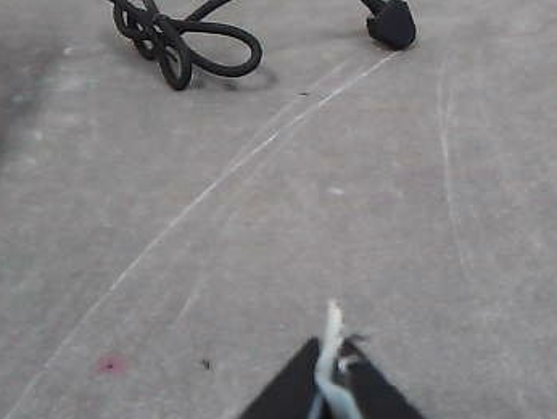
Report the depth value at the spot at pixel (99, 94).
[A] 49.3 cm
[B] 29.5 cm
A
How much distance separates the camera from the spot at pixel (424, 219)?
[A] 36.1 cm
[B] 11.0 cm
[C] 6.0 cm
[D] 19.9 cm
A
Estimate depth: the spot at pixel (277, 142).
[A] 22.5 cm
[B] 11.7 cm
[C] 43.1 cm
C
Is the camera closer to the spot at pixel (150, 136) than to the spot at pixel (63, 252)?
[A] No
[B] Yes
A
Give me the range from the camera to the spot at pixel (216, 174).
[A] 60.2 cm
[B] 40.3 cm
B
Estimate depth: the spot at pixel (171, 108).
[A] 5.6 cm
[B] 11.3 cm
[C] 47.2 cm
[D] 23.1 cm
C
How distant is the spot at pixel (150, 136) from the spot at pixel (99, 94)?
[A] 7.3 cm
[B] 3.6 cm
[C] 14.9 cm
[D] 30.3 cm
A
